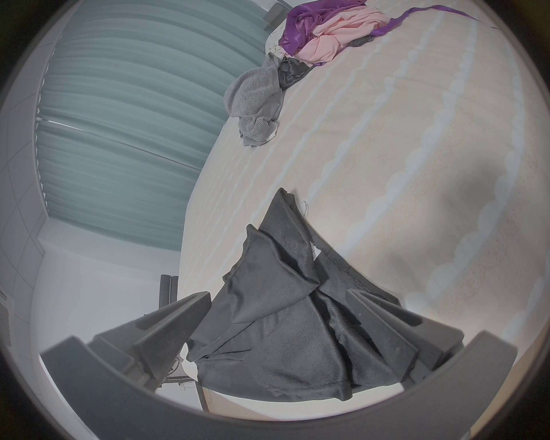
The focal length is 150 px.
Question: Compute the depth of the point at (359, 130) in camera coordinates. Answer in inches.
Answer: 5.6 inches

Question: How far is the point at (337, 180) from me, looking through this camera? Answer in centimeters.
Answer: 15.4 centimeters

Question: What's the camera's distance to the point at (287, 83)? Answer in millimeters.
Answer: 300 millimeters

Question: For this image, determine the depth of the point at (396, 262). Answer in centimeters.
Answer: 9.4 centimeters

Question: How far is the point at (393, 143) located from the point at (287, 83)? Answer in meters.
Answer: 0.347 meters

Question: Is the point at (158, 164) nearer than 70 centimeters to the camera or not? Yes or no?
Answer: no

